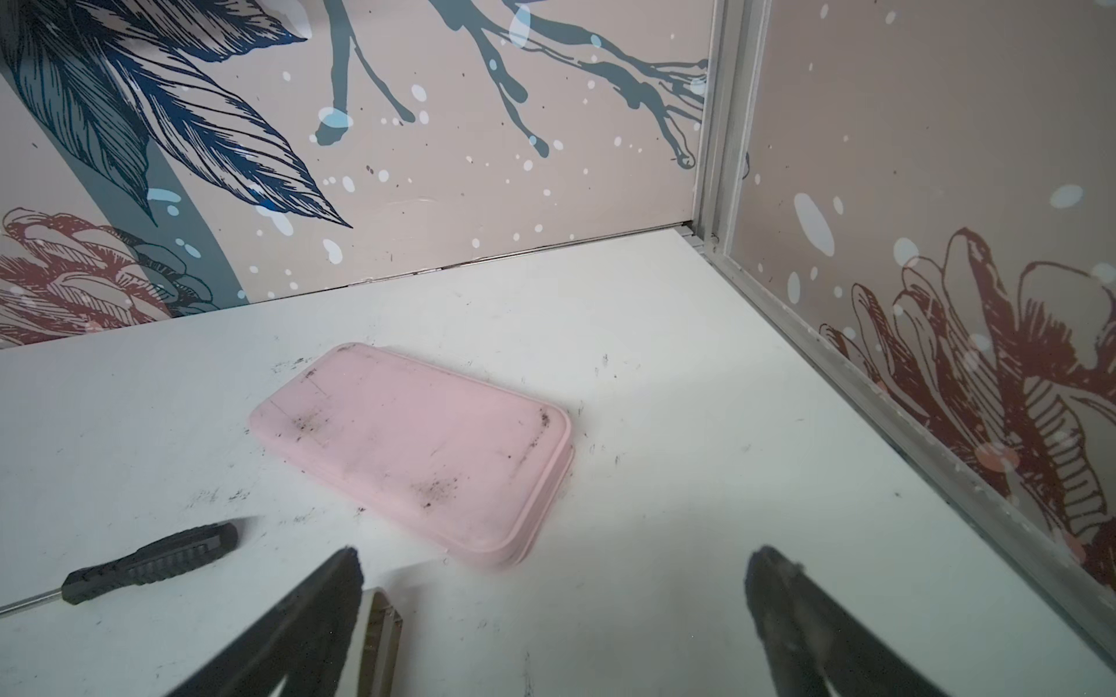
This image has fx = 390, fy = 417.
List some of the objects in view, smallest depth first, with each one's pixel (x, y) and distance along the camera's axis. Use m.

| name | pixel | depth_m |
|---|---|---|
| black screwdriver | [181, 553] | 0.202 |
| pink plastic case | [475, 468] | 0.202 |

